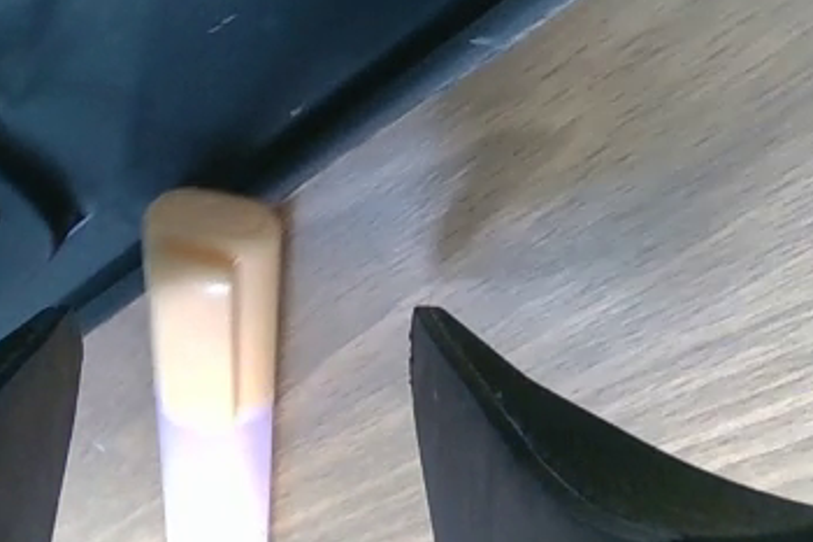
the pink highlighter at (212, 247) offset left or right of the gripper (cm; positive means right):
-0.5
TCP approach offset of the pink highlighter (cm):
1.2
